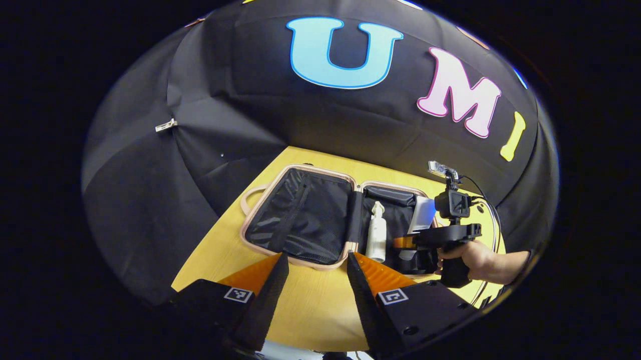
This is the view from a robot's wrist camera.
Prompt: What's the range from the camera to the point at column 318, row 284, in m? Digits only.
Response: 0.274

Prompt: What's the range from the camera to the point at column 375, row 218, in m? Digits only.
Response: 0.398

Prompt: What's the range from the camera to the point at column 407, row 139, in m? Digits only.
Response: 0.494

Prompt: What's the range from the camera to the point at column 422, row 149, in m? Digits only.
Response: 0.508

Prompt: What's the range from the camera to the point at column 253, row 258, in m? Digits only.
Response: 0.294

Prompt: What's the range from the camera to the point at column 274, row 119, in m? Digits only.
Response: 0.564

